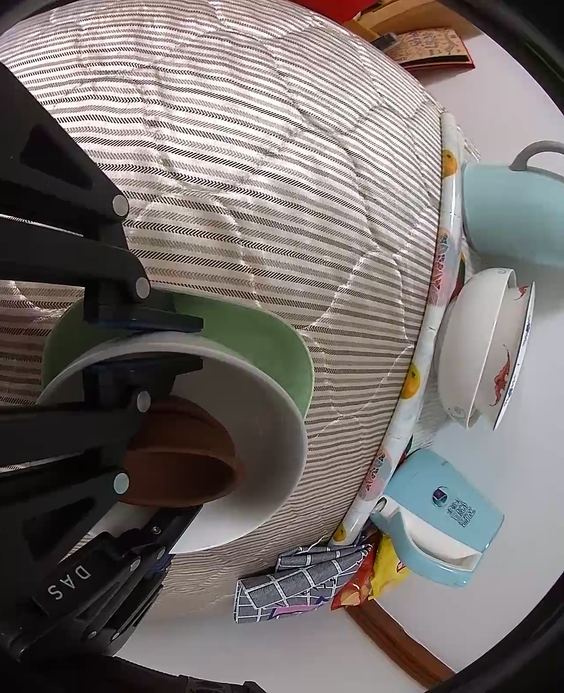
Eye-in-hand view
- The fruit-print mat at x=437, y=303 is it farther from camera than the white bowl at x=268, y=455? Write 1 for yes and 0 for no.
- 1
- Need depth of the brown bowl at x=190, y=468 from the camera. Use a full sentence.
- Measured from the camera, the brown bowl at x=190, y=468 is 12.1 centimeters away.
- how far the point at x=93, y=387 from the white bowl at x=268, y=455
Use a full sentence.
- The point at x=93, y=387 and the white bowl at x=268, y=455 are 9.3 centimeters apart.
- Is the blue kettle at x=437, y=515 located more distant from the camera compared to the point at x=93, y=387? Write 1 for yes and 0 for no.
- 1
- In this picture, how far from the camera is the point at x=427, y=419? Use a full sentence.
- The point at x=427, y=419 appears at a camera distance of 31.8 centimeters.
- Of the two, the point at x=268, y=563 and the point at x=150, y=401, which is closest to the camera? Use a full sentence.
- Between the point at x=268, y=563 and the point at x=150, y=401, the one closer to the camera is the point at x=150, y=401.
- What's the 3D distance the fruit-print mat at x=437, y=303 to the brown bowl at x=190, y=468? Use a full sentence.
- The direct distance between the fruit-print mat at x=437, y=303 and the brown bowl at x=190, y=468 works out to 25.0 centimeters.
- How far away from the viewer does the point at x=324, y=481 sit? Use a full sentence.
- From the lens, the point at x=324, y=481 is about 25.4 centimeters away.
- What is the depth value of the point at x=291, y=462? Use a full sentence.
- The point at x=291, y=462 has a depth from the camera of 11.8 centimeters.
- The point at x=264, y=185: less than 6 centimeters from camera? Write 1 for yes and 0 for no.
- 0
